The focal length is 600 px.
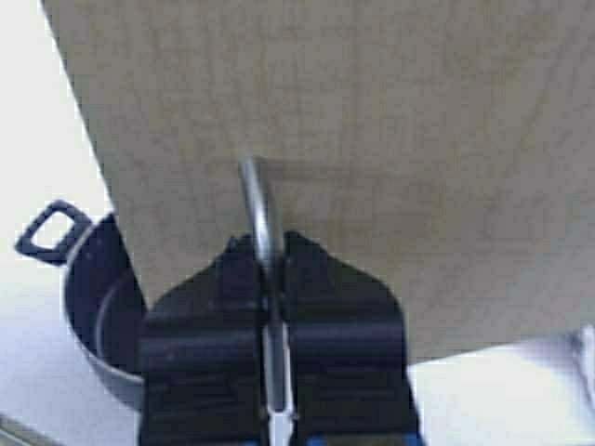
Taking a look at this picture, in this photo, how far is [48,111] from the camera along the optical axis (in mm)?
869

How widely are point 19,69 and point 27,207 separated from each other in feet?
1.00

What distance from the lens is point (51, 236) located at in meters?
0.71

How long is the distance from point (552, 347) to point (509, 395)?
0.242ft

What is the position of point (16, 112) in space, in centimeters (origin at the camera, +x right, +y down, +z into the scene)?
(-44.7, -13.4, 86.5)

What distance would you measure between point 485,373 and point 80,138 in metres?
0.61

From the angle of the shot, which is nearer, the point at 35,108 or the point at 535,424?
the point at 535,424

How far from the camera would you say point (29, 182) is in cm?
77.3

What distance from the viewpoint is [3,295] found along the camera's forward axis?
0.66 m

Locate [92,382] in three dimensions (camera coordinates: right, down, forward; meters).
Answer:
(-0.232, 0.176, 0.595)

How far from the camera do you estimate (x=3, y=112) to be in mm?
864

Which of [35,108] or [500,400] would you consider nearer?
[500,400]

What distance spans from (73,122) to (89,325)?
1.143ft

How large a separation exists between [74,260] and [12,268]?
0.14 metres

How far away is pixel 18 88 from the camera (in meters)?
0.90

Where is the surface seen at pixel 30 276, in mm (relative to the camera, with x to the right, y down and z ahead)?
(-335, 80, 678)

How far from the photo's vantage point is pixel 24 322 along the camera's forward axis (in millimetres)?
638

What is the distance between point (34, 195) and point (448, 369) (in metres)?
0.55

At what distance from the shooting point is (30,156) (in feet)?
2.64

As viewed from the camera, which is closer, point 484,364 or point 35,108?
point 484,364

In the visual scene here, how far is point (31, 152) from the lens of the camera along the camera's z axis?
2.659ft
